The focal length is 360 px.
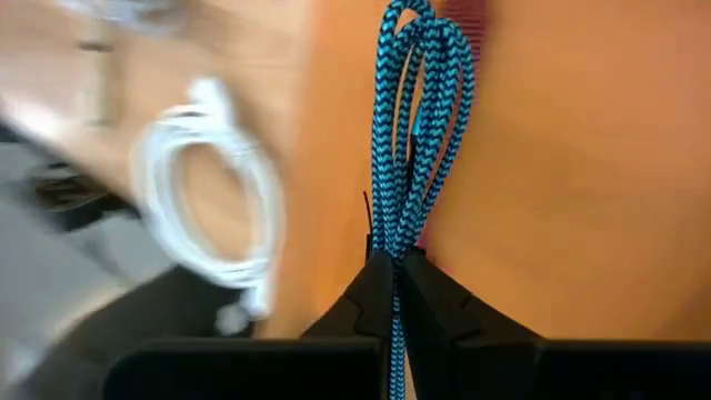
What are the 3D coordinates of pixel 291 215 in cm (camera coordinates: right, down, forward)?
(-4.6, 0.9, 24.7)

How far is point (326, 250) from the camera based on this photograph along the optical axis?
0.816 ft

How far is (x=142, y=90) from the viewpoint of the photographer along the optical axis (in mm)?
267

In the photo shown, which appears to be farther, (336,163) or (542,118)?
(336,163)

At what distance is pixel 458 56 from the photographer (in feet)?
0.302

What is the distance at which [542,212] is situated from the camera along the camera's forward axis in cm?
17.5

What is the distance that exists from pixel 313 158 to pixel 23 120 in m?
0.351

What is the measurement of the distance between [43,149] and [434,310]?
464 mm

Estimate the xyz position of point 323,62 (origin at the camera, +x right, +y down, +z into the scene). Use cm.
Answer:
(-1.8, -7.6, 19.4)

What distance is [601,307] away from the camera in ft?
0.592

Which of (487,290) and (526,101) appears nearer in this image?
(526,101)

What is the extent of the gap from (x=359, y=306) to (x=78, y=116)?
36.7 centimetres

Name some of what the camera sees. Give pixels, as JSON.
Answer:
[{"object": "red cable", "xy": [472, 27]}, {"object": "white cable coil", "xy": [217, 200]}, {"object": "teal braided cable", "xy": [413, 132]}]

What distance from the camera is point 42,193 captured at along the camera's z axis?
30.9 centimetres

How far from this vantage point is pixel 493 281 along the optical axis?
0.663 feet

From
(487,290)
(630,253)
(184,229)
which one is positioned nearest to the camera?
(630,253)

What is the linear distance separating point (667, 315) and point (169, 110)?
307 millimetres

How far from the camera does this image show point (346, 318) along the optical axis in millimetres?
64
